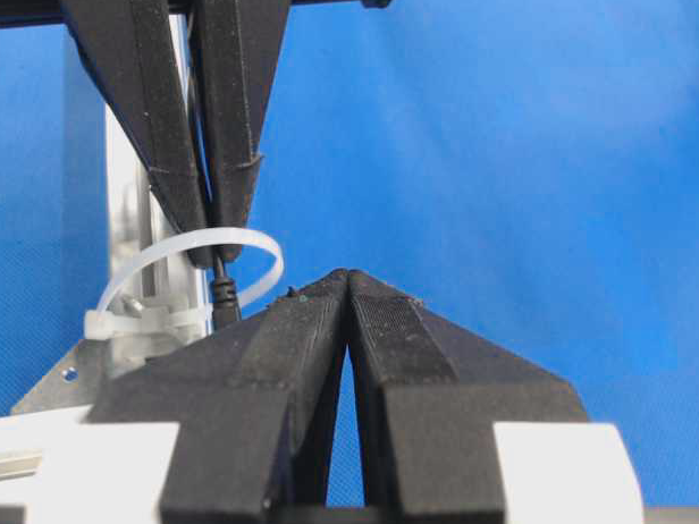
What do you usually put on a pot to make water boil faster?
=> A lid
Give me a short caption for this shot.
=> Black gripper fingers over a blue surface
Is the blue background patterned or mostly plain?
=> It's mostly plain blue, with a fine woven-looking texture.
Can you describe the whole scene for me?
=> Two dark, angular gripper fingers come up from the bottom of the frame with their tips close together, over a blue background. On the left, a white cable tie loops around near a thin black cable and some metal hardware. More long black parts reach down from the top left.
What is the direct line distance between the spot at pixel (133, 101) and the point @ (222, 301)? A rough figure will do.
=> 5 centimetres
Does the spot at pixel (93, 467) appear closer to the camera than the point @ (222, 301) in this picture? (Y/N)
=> Y
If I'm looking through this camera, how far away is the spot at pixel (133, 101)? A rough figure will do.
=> 16 centimetres
